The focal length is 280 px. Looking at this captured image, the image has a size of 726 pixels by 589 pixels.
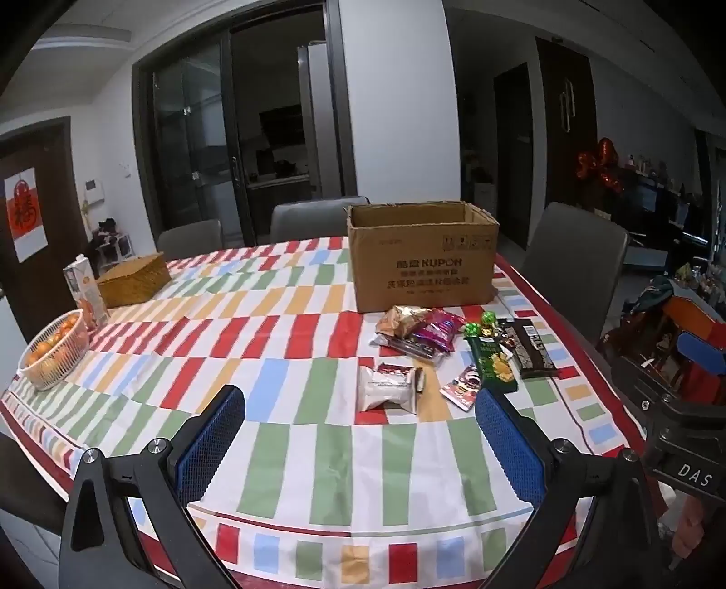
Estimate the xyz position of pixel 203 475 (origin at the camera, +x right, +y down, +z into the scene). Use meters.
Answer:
(-0.049, 0.053, 0.066)

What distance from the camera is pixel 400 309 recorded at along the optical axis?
1.236 ft

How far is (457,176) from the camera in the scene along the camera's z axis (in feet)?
4.582

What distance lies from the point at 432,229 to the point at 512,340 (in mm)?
194

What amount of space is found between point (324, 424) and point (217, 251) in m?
0.839

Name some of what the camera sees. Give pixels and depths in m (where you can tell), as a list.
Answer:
- small red packet [463,388]: 0.293 m
- green cracker pack [492,367]: 0.302 m
- juice carton [86,292]
- white pack [388,395]: 0.282 m
- woven box [134,279]: 0.572 m
- dark bar pack [531,349]: 0.323 m

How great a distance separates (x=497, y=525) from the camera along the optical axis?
0.526 feet

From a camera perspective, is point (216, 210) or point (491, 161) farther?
point (491, 161)

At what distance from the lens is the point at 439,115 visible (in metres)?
1.217

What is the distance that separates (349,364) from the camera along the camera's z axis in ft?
1.188

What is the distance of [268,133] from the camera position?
3.127 meters

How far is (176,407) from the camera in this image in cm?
30.2

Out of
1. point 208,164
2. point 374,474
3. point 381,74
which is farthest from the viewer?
point 208,164

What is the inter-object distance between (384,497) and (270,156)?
161.03 inches

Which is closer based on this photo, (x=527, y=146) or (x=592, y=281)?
(x=592, y=281)

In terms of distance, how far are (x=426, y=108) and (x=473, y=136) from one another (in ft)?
9.168

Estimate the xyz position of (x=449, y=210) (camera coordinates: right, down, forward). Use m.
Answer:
(0.176, -0.192, 0.501)

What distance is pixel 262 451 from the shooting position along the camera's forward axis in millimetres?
253
